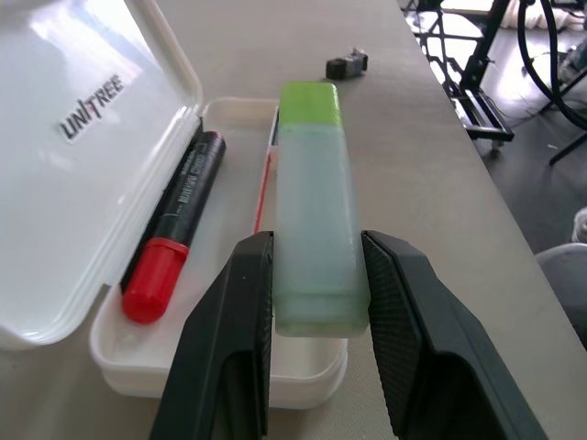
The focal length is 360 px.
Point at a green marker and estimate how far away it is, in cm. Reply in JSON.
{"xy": [321, 284], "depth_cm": 8.6}
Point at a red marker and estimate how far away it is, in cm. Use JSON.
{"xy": [145, 298], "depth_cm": 13.2}
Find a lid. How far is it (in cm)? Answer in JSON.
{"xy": [101, 89], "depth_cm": 15.9}
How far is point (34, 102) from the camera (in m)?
0.125
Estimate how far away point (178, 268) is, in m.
0.148
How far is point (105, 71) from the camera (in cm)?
16.5
